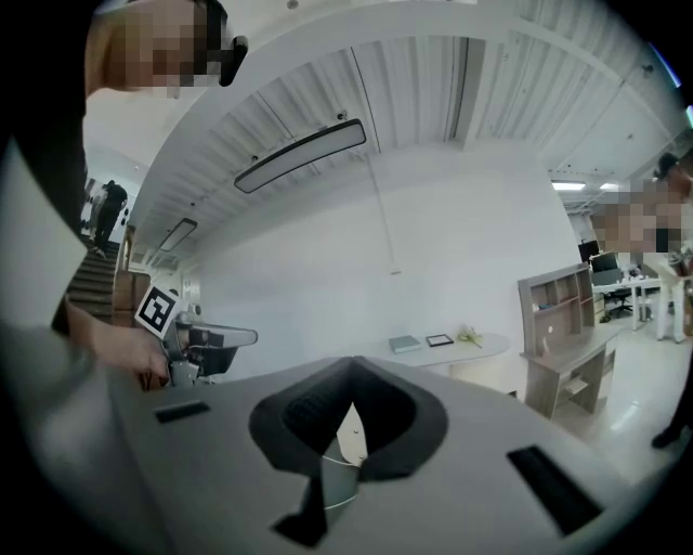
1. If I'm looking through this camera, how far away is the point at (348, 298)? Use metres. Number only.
1.42
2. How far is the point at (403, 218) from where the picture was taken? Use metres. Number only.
1.38
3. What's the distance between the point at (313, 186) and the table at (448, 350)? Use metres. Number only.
1.98
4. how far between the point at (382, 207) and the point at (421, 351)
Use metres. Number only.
1.24
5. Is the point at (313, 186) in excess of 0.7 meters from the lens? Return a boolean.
True
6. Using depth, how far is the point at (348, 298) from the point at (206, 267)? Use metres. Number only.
2.49
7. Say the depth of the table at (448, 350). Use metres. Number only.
0.80
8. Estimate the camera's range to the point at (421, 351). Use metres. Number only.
0.89
